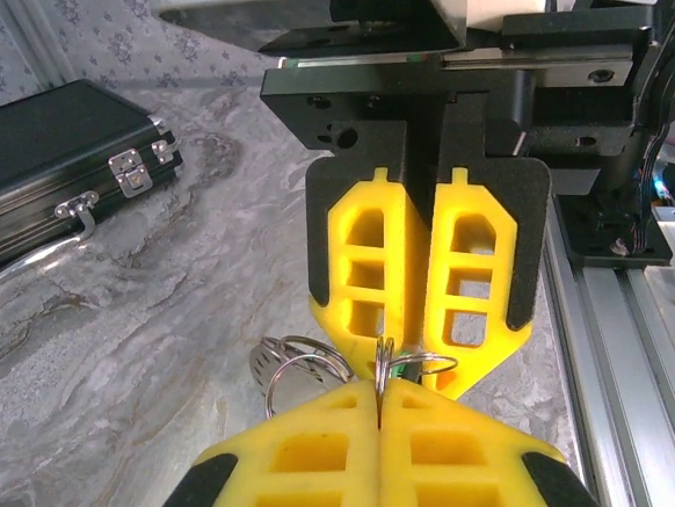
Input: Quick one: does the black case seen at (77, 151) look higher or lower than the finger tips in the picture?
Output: higher
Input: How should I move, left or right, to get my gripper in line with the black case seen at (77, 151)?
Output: left
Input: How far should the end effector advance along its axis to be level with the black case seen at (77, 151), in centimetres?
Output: 30.5
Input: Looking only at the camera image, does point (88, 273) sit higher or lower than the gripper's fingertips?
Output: higher
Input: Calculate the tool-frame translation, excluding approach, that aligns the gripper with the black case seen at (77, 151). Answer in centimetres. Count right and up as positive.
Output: -25.4, -2.8
